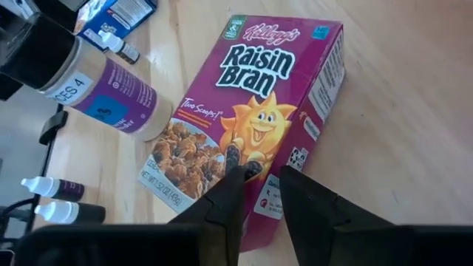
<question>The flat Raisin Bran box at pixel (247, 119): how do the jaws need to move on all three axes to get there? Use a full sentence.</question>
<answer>The displacement from the fingertips to the flat Raisin Bran box at pixel (247, 119) in the end-effector frame is 0.5 centimeters left, 2.1 centimeters up and 1.6 centimeters forward.</answer>
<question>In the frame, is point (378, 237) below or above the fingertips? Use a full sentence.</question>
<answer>In the frame, point (378, 237) is below the fingertips.</answer>
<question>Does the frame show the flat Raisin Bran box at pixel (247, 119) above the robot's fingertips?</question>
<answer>Yes.</answer>
